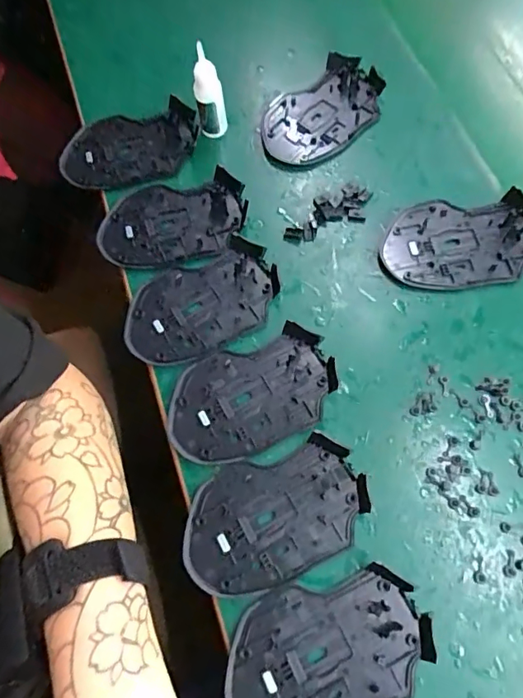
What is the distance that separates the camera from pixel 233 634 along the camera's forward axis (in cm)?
28.4

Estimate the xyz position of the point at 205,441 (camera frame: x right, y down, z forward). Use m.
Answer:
(-0.037, 0.061, 0.323)

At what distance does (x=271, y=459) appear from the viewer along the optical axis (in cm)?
31.8

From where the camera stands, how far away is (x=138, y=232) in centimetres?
38.7

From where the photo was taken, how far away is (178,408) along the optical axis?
1.095 ft

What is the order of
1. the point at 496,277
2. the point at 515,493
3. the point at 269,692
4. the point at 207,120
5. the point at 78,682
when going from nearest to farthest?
the point at 78,682, the point at 269,692, the point at 515,493, the point at 496,277, the point at 207,120

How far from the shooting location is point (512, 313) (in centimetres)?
34.8

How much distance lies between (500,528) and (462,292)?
16.2 cm

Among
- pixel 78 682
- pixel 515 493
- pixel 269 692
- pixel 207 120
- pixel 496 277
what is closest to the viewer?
pixel 78 682

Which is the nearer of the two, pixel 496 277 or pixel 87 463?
pixel 87 463

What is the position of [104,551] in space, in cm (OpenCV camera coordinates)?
(-8.8, 11.3, 27.4)

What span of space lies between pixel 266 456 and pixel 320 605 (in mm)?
91

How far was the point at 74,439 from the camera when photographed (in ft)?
1.005

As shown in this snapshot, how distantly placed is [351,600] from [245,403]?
0.135 meters

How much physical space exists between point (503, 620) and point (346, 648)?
0.092 meters

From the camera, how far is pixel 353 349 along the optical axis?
1.126 feet

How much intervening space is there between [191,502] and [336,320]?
0.524 feet

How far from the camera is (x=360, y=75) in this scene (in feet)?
1.398

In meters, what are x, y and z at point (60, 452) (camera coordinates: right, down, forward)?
(-0.122, 0.063, 0.299)

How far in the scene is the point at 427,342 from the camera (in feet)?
1.134

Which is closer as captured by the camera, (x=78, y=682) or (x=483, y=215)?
(x=78, y=682)

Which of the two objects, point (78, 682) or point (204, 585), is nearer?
point (78, 682)

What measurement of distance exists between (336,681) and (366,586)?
52 mm
